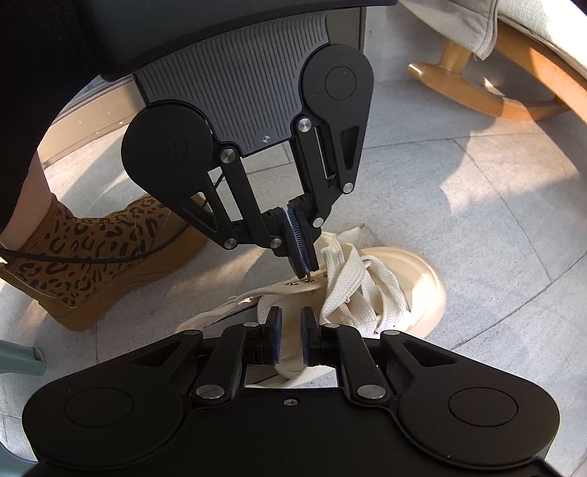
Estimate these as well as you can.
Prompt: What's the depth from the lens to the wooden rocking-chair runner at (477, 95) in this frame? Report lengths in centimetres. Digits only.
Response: 36.1

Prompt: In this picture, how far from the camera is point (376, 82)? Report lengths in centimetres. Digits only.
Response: 51.0

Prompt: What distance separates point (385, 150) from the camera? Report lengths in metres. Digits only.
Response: 0.387

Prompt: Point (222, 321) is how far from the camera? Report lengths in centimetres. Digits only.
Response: 18.9

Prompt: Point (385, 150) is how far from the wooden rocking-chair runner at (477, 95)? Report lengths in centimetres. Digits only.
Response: 23.6

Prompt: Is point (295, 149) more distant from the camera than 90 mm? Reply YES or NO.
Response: YES.

